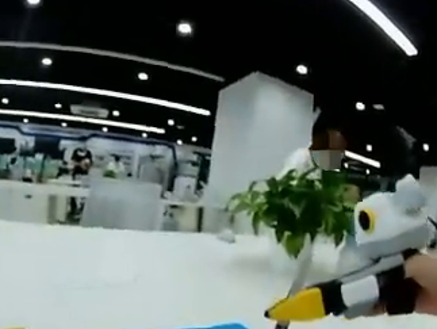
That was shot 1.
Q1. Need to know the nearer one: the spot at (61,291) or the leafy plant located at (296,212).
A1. The spot at (61,291)

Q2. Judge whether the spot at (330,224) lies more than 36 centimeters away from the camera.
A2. Yes

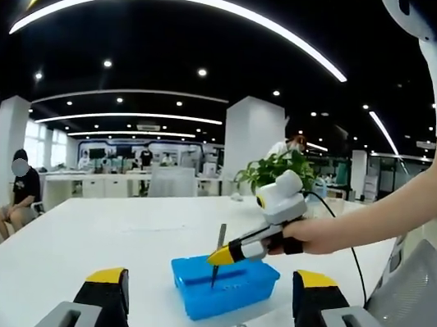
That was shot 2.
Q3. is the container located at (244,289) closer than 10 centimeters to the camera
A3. No

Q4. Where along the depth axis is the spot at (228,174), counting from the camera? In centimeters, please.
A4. 362.7 centimeters

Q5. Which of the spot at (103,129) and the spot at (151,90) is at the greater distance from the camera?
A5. The spot at (103,129)

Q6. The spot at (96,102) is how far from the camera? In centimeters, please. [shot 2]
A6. 352.2 centimeters

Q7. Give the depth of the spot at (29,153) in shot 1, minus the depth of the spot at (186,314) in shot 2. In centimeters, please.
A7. 418.7 centimeters

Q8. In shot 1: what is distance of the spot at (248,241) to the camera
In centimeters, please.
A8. 122.9 centimeters

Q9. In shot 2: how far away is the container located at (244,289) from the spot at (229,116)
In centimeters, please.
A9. 419.6 centimeters

